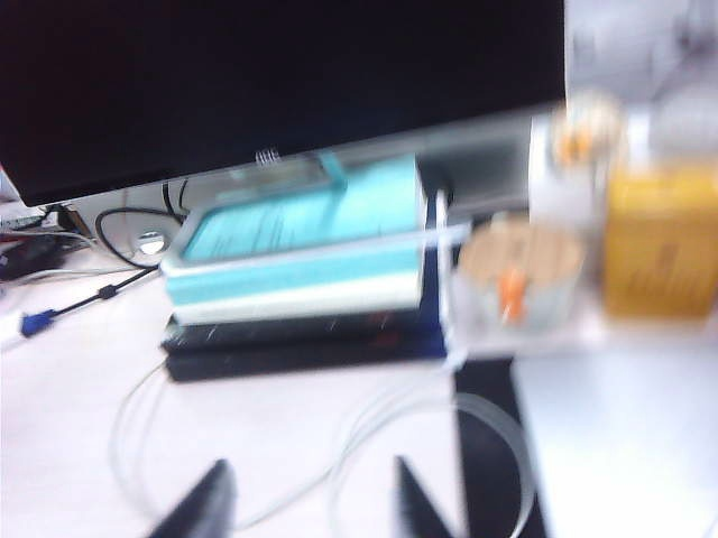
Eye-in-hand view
Is point x=250, y=342 set back farther from the camera than point x=264, y=461? Answer: Yes
Depth of point x=661, y=462 from the viewer? Answer: It's 33.6 cm away.
If I'm looking through this camera, how far away is point x=303, y=242? Answer: Point x=303, y=242 sits about 51.2 cm away.
Camera distance of point x=496, y=342? Answer: Close to 47.8 cm.
Between point x=250, y=342 and point x=264, y=461, what's the distance? Answer: About 11.7 cm, straight-line.
For this image, determine the depth of point x=635, y=152. Answer: I'd say 45.2 cm.
Let me know the depth of point x=35, y=177. Answer: Close to 50.7 cm.
How long would a straight line from point x=661, y=462 to point x=303, y=242 be? Answer: Around 34.7 cm, point to point.
